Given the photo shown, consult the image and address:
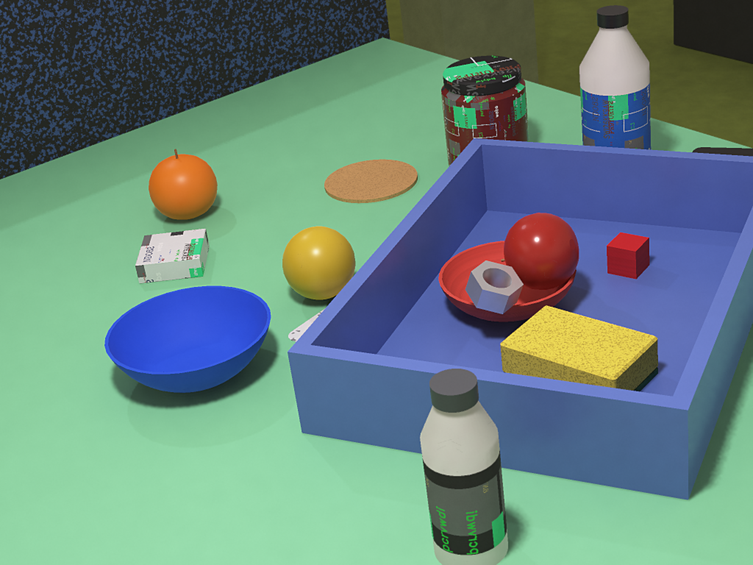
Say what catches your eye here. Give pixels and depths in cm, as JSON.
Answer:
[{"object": "sponge", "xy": [581, 351], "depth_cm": 100.5}, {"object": "bottle", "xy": [615, 86], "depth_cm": 125.3}]

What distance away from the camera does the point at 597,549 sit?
34.02 inches

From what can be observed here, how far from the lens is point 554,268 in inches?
42.76

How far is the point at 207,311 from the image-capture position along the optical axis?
1.157 m

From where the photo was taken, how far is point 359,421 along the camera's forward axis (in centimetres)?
98.8

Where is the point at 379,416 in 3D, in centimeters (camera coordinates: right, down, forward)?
(0.2, 10.0, 97.6)

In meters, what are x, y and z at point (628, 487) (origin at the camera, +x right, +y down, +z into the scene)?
(0.176, 0.143, 0.912)

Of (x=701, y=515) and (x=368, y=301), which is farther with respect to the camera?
(x=368, y=301)

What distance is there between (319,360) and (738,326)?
327 millimetres

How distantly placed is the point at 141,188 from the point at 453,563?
74.5cm

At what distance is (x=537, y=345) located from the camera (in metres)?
1.019

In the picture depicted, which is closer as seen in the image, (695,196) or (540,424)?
(540,424)

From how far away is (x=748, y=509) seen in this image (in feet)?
2.891

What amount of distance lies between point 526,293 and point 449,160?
11.53 inches

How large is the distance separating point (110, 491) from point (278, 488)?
0.130m

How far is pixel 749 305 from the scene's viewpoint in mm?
1055

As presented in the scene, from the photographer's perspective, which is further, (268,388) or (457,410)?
(268,388)

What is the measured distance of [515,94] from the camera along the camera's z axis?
134.5 centimetres
